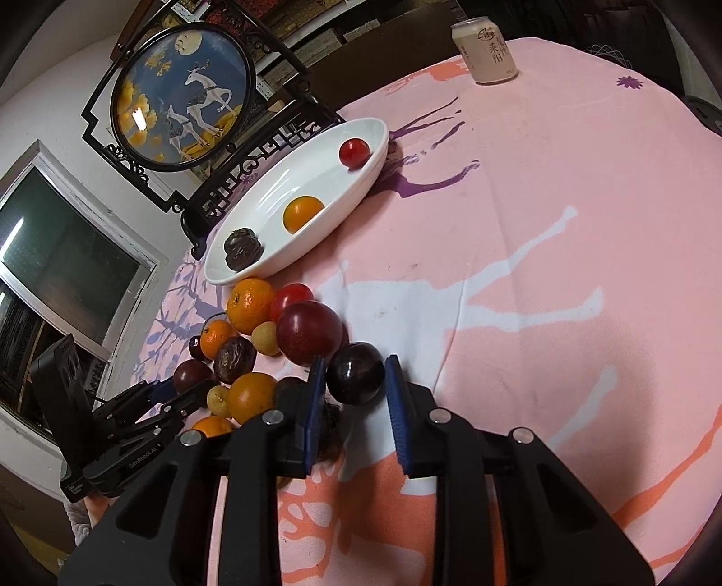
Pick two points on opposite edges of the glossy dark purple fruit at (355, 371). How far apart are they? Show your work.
Physical size ~ 2.9 cm
Opposite edges: (355, 342), (355, 405)
Size in pixels = 405 - 342 = 63 px
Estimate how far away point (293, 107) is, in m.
0.41
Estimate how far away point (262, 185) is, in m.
0.37
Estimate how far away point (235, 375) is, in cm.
18.5
